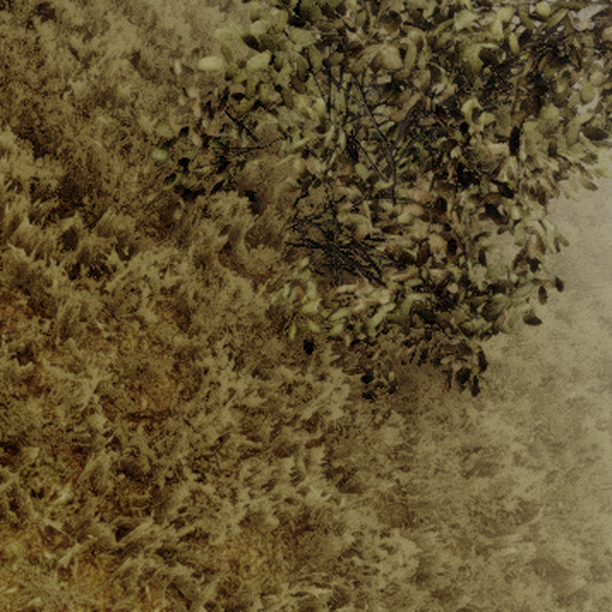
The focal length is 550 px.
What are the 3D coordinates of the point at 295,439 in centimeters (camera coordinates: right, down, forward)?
(-9, 103, 407)

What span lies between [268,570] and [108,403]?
1.60 meters

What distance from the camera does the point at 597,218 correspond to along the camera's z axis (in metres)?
11.5

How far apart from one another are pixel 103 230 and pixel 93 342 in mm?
876

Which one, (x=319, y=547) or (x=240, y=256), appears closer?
(x=319, y=547)

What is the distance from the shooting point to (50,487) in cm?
309

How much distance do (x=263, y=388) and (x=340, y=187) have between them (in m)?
1.57

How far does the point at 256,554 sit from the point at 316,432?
1120mm

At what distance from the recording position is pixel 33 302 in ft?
12.1

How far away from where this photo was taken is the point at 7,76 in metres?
4.32

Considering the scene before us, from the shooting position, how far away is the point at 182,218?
4.60 meters

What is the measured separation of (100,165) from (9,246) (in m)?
0.94

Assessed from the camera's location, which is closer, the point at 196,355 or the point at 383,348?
the point at 196,355

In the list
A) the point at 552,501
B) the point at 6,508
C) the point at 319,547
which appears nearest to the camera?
the point at 6,508

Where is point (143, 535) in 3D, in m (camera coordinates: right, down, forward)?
(-0.95, 1.34, 2.98)

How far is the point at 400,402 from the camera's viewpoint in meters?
5.02

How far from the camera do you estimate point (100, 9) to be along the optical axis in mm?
5278

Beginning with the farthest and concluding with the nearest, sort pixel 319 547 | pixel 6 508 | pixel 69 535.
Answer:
pixel 319 547 → pixel 69 535 → pixel 6 508

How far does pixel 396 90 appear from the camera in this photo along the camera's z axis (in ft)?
13.2

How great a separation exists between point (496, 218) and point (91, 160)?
2.92 meters

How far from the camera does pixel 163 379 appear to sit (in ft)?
13.0

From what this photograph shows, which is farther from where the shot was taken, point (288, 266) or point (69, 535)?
point (288, 266)

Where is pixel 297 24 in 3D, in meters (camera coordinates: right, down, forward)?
(-0.07, -1.61, 3.43)
